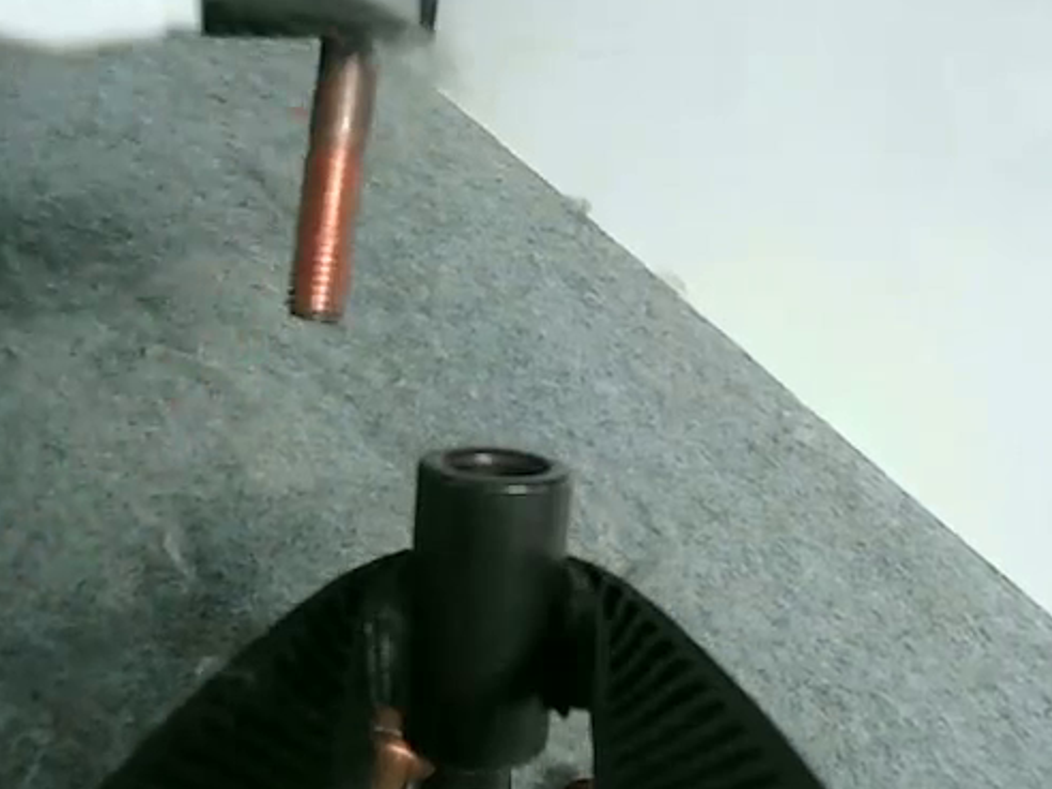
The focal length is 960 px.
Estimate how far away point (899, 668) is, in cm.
34.6
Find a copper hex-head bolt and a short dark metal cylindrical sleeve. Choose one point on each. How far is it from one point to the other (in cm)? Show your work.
Copper hex-head bolt: at (345, 88), depth: about 14.8 cm
Short dark metal cylindrical sleeve: at (492, 509), depth: about 12.0 cm
Offset in the image plane: about 6.6 cm
Depth offset = 14.8 - 12.0 = 2.8 cm
Total distance = sqrt(offset in the image plane^2 + depth offset^2) = sqrt(6.6^2 + 2.8^2) = 7.2 cm
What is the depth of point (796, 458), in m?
0.420
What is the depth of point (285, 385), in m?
0.293
